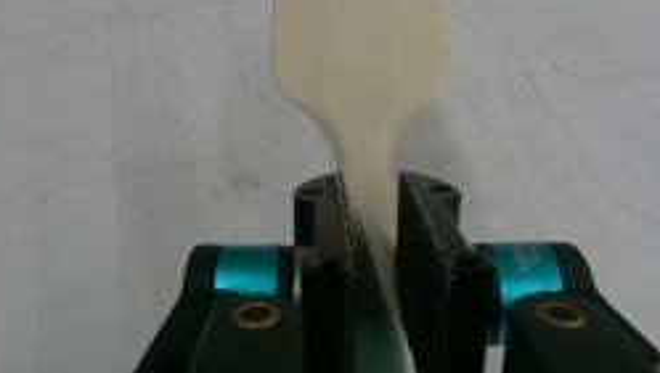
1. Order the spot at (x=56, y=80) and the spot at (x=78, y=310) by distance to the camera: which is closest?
the spot at (x=78, y=310)
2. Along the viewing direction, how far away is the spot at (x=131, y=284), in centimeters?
~16.4 cm
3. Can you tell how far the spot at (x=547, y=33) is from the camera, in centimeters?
~23.4 cm
